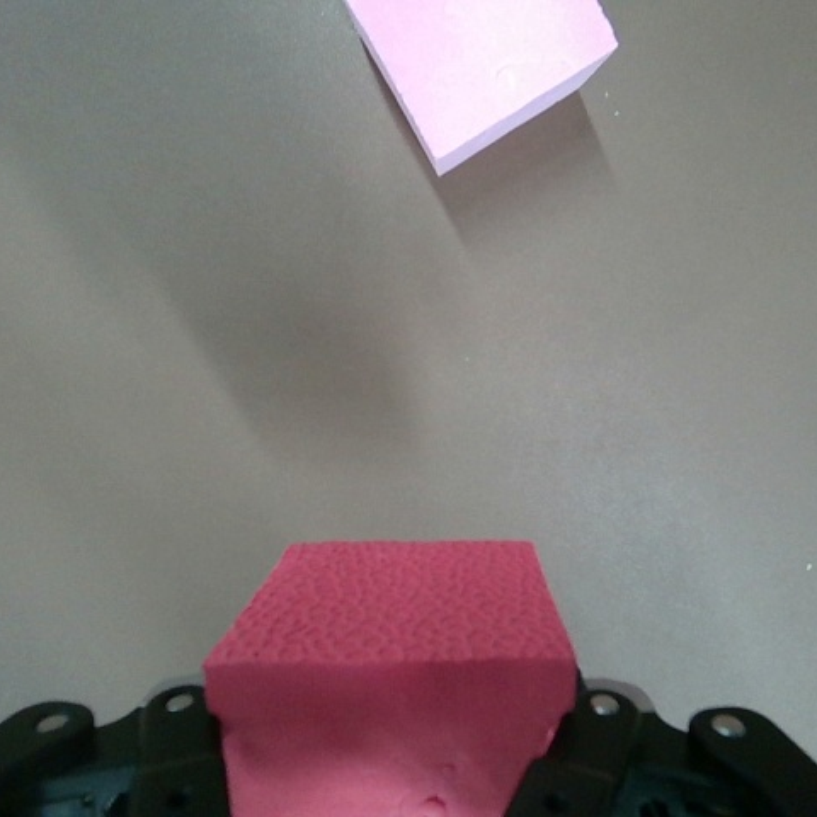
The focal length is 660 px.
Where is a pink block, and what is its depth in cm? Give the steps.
Pixel: (394, 679)
Opposite edges: (206, 679), (574, 679)
Size in pixels = 574 − 206 = 368 px
Physical size ≈ 6.1 cm
Distance = focal length × physical size ÷ size in pixels = 660 × 6.1 ÷ 368 = 10.9 cm
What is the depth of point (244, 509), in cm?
29.0
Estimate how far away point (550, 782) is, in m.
0.09
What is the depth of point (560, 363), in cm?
27.4
